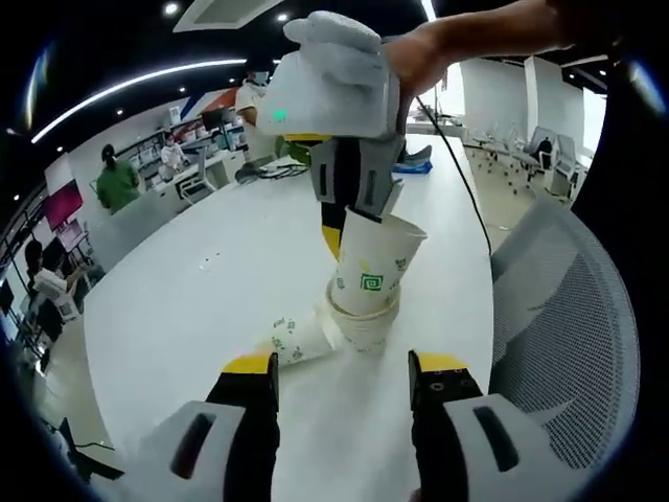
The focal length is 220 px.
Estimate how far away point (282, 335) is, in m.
0.235
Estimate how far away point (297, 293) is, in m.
0.364
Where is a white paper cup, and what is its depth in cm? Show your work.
Location: (366, 332)
Endpoints: (331, 316), (393, 321)
Apparent size = √((393 − 331)² + (321 − 316)²) = 62 px
Real size ≈ 6.1 cm
Depth = focal length × real size ÷ apparent size = 220 × 6.1 ÷ 62 = 21.6 cm
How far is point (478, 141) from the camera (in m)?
3.597
